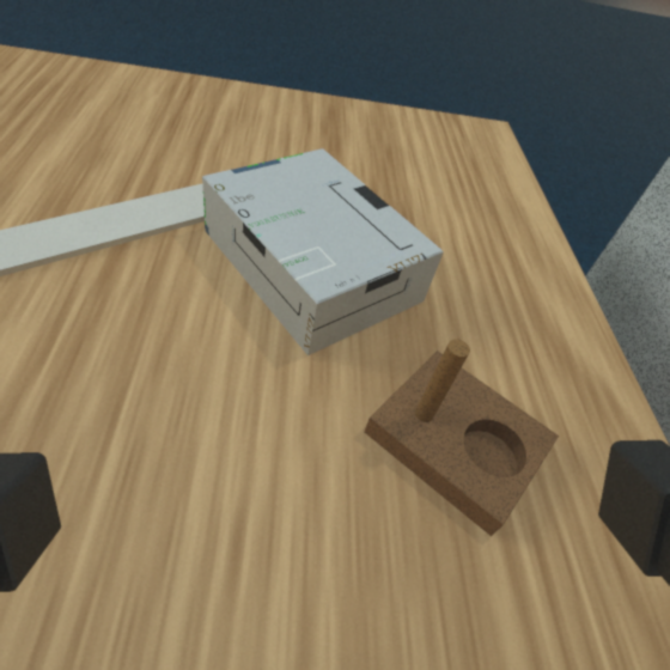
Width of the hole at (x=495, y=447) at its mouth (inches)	1.2 inches
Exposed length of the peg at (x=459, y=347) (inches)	1.9 inches
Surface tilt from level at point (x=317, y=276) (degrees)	0°
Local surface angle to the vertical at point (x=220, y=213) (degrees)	0°
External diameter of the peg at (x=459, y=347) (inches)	0.4 inches
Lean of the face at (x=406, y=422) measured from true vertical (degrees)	90°
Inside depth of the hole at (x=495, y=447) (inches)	0.4 inches
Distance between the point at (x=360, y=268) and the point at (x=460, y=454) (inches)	4.0 inches
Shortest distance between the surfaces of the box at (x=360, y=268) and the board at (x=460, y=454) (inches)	1.5 inches
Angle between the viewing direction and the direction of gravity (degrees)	42°
